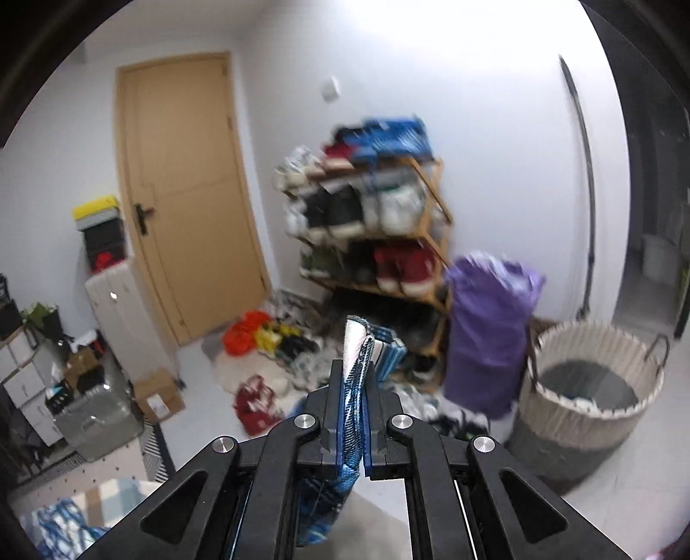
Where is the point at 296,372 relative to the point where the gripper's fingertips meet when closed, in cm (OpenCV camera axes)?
(-24.6, 30.3, 104.4)

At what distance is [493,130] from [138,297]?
1.620 meters

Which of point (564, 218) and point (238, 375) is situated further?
point (238, 375)

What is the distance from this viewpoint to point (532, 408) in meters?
0.418

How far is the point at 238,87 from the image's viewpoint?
1.360 meters

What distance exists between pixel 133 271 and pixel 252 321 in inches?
31.46

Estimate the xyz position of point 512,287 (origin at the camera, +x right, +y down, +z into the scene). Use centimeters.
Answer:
(40.5, -2.7, 57.5)

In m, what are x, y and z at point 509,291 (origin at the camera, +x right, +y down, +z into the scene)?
(0.396, -0.018, 0.578)

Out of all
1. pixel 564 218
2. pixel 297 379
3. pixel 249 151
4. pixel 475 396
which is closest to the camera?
pixel 564 218

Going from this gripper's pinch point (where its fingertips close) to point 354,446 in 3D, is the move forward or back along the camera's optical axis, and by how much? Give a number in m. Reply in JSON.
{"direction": "back", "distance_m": 0.041}

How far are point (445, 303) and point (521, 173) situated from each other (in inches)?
19.64

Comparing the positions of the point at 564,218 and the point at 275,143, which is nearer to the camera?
the point at 564,218

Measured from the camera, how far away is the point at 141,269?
126.8 cm

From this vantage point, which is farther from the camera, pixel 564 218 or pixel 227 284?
pixel 227 284

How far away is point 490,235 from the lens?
29.99 inches

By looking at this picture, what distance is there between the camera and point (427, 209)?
722mm

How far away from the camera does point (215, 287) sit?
1.752 metres

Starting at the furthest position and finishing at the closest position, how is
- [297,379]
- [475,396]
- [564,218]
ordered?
1. [297,379]
2. [475,396]
3. [564,218]

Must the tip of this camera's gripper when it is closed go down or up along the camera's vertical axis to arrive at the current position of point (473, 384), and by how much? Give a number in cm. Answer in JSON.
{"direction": "down", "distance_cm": 24.1}

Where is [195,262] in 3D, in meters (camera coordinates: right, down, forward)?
(-1.068, -0.249, 1.605)

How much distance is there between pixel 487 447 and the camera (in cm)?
6.1

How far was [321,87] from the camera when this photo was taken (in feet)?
3.104

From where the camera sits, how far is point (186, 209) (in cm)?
146.8

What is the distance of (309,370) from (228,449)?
1.113 metres

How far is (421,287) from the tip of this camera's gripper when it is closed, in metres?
0.686

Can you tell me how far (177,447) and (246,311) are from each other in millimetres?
1250

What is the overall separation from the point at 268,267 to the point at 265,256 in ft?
0.292
